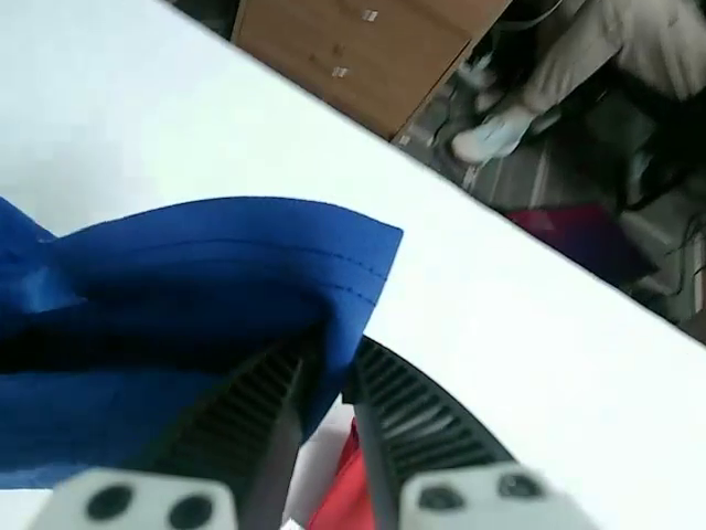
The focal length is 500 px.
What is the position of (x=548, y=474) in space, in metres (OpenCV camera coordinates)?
(0.139, 0.156, 0.374)

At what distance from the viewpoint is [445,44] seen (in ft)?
4.140

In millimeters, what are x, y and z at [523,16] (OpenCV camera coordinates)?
(479, -745, 1493)

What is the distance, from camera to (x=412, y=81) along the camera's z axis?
137.4cm

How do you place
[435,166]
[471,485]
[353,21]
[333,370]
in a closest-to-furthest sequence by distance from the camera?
[471,485]
[333,370]
[353,21]
[435,166]

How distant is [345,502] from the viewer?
28.0cm

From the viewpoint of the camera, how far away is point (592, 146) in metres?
1.986

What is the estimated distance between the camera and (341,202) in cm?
40.2

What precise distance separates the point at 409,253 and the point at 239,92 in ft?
0.626

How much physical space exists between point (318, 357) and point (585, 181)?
6.491 ft

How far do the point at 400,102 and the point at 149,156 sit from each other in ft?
3.895

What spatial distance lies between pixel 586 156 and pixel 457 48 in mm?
941

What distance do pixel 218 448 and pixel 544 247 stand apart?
0.437m

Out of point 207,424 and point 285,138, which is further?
point 285,138

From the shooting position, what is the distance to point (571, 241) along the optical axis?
5.072 feet

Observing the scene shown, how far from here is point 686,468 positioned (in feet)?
1.417

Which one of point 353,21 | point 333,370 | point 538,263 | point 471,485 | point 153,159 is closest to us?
point 471,485

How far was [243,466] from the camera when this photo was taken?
0.085 meters

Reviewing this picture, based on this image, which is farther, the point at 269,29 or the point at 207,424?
the point at 269,29

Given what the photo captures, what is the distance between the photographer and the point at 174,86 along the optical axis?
1.256 ft

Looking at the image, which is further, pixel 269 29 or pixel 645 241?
pixel 645 241

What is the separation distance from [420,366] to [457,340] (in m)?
0.041

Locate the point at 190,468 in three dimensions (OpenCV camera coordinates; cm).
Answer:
(-2.9, 3.4, 8.3)
